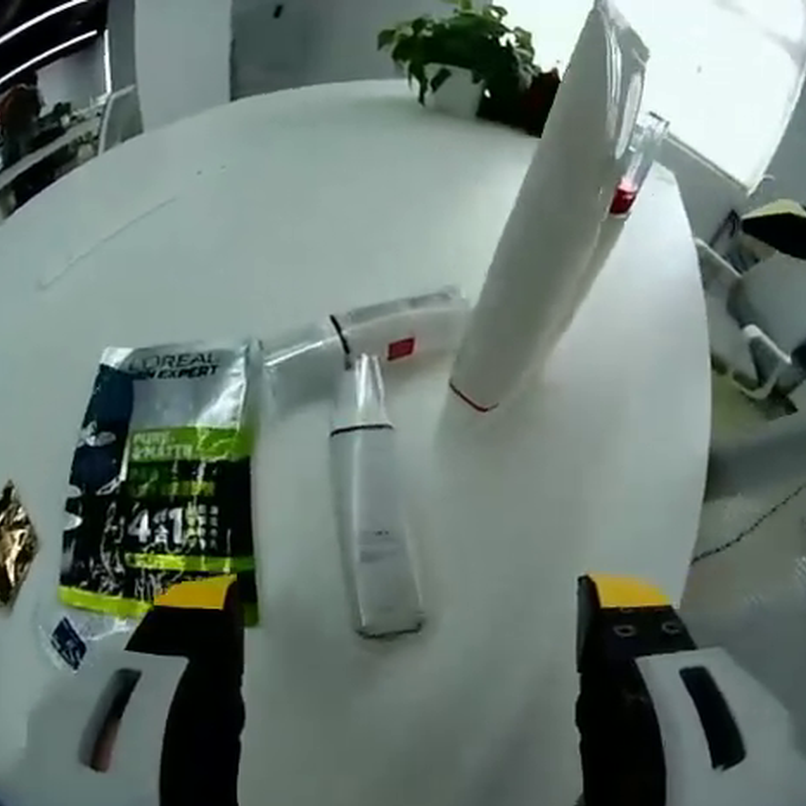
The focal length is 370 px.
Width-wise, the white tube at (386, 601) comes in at 2.6 centimeters.
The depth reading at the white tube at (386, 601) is 11.7 centimeters.
